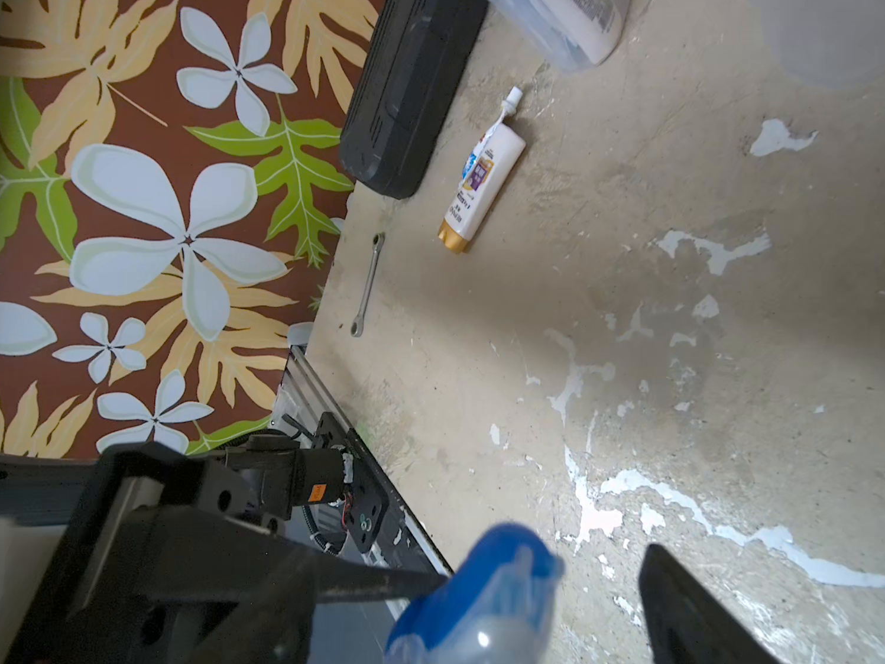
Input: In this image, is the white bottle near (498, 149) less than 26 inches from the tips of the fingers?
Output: yes
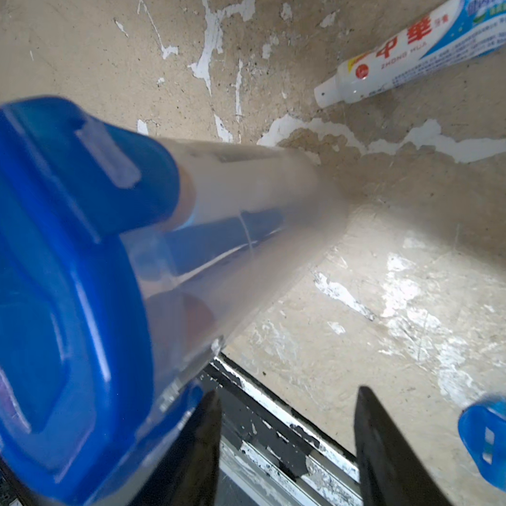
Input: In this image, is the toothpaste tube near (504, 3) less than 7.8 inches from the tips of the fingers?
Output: yes
